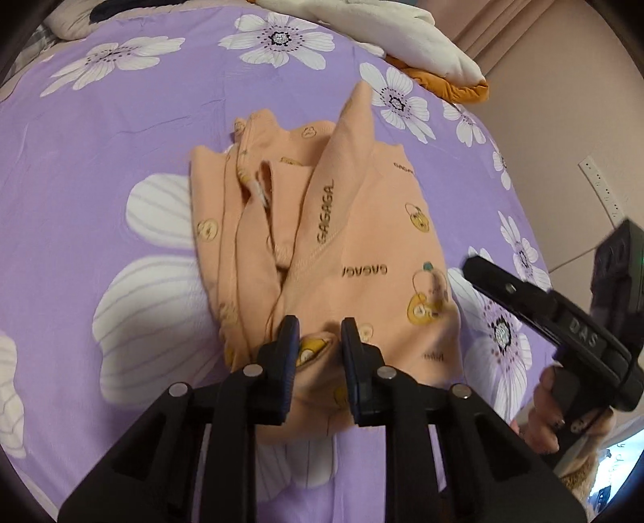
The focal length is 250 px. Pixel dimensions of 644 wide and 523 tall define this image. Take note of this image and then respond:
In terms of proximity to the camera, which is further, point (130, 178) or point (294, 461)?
point (130, 178)

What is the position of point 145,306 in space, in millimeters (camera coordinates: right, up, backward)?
(-94, -23, -105)

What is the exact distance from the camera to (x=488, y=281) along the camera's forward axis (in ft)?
0.427

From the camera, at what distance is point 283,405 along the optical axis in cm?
6.4

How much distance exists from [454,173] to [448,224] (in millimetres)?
198

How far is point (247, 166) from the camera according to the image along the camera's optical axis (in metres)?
0.153

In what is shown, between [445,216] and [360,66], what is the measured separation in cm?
39.1

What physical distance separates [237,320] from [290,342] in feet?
0.121

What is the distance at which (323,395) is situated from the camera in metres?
0.108

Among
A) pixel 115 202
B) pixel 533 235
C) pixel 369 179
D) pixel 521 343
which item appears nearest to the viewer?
pixel 115 202

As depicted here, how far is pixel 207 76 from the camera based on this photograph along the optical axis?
22.7 centimetres

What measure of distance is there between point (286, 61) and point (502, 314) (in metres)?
0.527

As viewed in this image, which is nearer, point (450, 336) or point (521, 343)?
point (450, 336)

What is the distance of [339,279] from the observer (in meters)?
0.140

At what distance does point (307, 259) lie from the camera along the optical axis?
127mm

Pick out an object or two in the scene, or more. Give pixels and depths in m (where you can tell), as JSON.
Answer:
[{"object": "socket", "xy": [599, 188]}, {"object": "small peach garment", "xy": [354, 225], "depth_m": 0.158}, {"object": "purple flowered bedspread", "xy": [100, 153]}]

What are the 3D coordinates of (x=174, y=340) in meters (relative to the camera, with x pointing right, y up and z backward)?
(-0.076, -0.039, -0.105)

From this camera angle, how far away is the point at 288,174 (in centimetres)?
14.3
